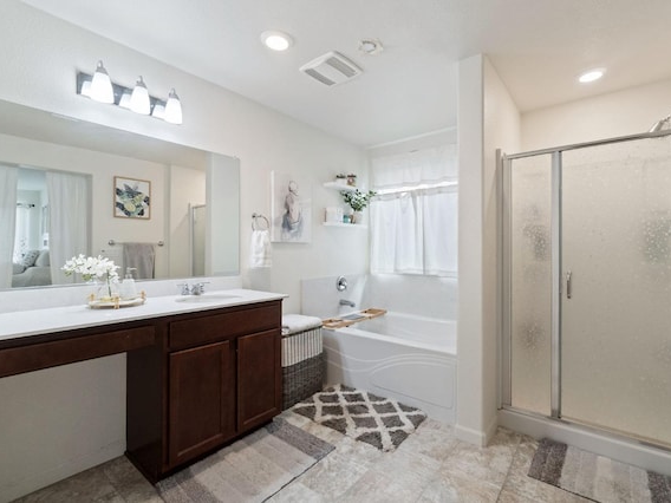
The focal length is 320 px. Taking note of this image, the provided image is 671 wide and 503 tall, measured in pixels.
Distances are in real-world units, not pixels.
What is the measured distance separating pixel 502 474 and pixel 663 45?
266cm

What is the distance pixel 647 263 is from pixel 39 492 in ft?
11.4

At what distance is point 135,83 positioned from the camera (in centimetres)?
200

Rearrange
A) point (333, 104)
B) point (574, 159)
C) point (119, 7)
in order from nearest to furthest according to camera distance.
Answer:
1. point (119, 7)
2. point (574, 159)
3. point (333, 104)

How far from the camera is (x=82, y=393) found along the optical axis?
179 cm

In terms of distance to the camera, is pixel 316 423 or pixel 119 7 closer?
pixel 119 7

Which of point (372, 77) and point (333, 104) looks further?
point (333, 104)

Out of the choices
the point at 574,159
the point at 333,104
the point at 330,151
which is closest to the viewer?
the point at 574,159

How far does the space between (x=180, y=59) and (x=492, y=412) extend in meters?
3.14

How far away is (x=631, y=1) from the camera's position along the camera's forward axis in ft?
4.90

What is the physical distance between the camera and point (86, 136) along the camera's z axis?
1.85 m

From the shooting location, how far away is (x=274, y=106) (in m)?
2.77

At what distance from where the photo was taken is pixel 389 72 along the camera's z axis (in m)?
2.21

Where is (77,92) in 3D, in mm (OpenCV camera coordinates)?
(-1423, -878, 1796)

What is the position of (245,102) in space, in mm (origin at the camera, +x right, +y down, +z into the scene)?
(-734, -1223, 2608)

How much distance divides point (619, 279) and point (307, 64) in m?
2.39

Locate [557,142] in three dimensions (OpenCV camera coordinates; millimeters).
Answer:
(1917, -943, 2654)

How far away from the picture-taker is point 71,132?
70.9 inches

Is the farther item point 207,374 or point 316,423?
point 316,423

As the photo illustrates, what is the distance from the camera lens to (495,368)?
2200 mm

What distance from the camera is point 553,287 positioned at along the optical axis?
206 cm

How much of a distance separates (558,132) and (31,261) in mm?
3769

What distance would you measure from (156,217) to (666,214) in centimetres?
307
